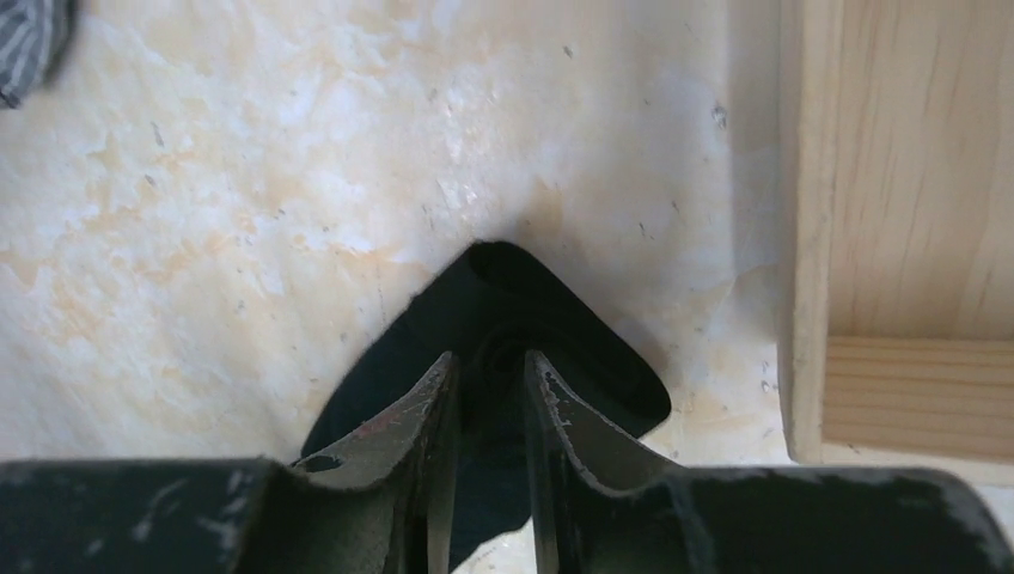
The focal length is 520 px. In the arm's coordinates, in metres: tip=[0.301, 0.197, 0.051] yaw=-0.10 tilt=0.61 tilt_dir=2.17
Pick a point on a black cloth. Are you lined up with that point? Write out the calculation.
Black cloth: at (494, 310)
Spot straight below the gripper: (522, 328)
Gap right in the picture ≈ -0.011 m
Gap up in the picture ≈ 0.005 m
Picture right, in the arm's axes = (cos(yaw), sin(yaw)) = (cos(-0.10), sin(-0.10)) = (0.995, -0.100)
Picture up, in the arm's axes = (-sin(yaw), cos(yaw)) = (0.100, 0.995)
Move = gap right × picture right + gap up × picture up = -0.011 × (0.995, -0.100) + 0.005 × (0.100, 0.995) = (-0.010, 0.006) m
Target = tip + move = (0.301, 0.197) + (-0.010, 0.006) = (0.291, 0.203) m
Distance to move = √((-0.010)² + 0.006²) = 0.012 m
Lined up (within 0.02 m)? 0.012 < 0.02, so yes
